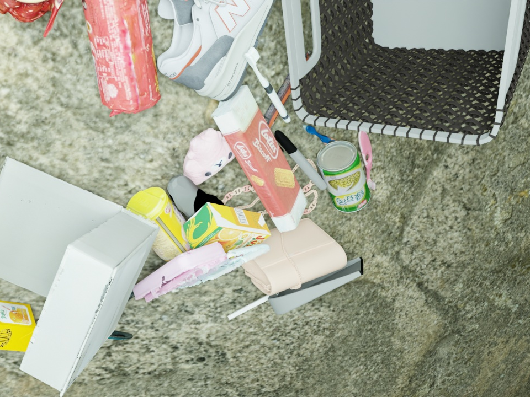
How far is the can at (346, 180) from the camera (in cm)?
86.4
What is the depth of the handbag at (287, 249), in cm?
83.3
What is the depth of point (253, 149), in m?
0.729
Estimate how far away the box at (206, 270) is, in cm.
75.8
